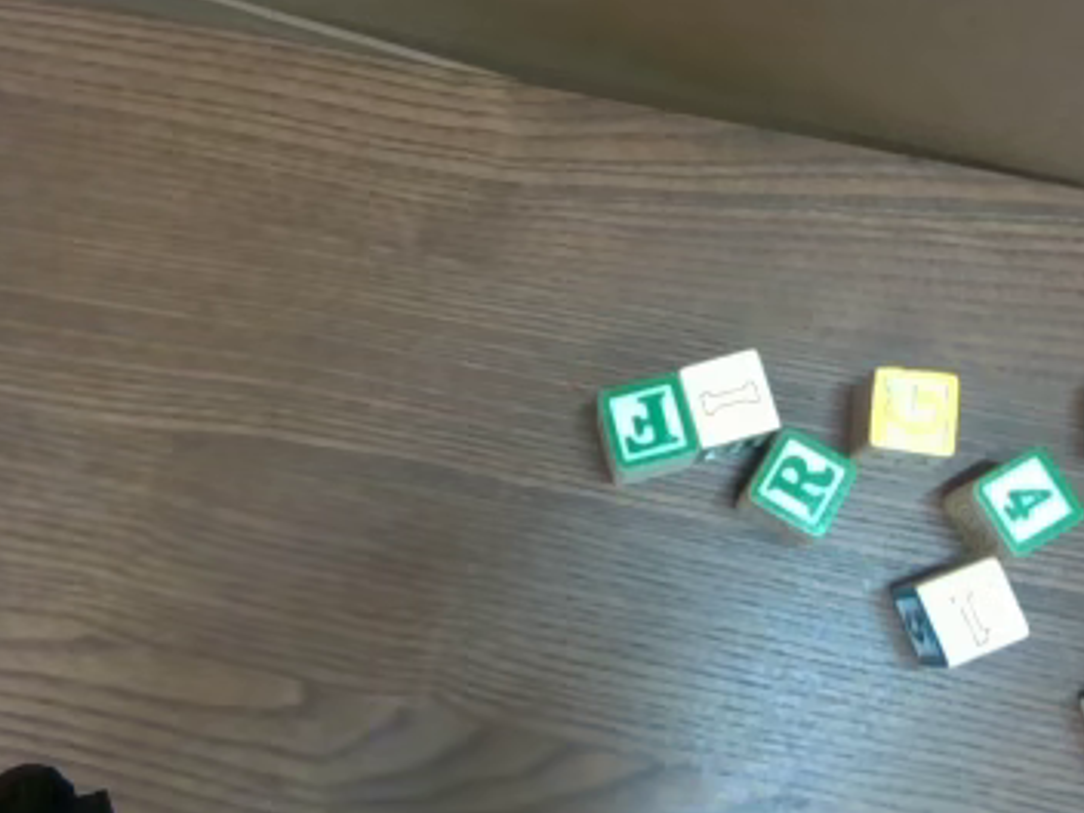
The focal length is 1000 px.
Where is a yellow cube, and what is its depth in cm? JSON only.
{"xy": [906, 398], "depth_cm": 35.6}
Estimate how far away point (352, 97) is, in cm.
41.6
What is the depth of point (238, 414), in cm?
39.0
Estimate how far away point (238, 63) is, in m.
0.419
